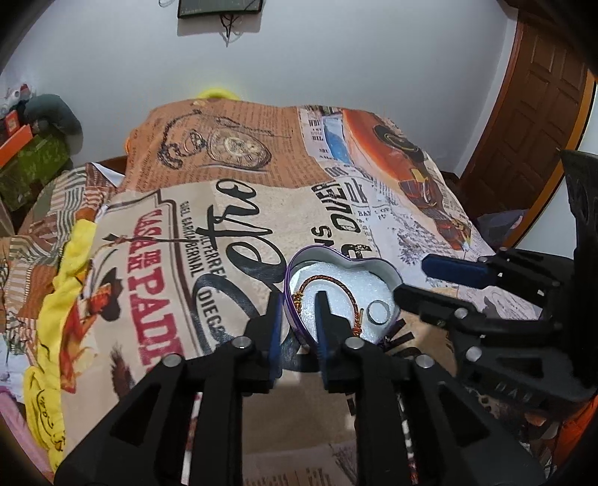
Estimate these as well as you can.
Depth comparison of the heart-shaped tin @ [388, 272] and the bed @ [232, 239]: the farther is the bed.
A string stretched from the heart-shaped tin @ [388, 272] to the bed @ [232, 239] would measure 153 millimetres.
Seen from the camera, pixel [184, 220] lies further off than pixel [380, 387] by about 198 millimetres.
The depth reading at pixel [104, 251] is 190 millimetres.
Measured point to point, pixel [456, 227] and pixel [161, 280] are 427 millimetres apart.
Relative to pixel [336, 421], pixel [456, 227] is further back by 200 millimetres.
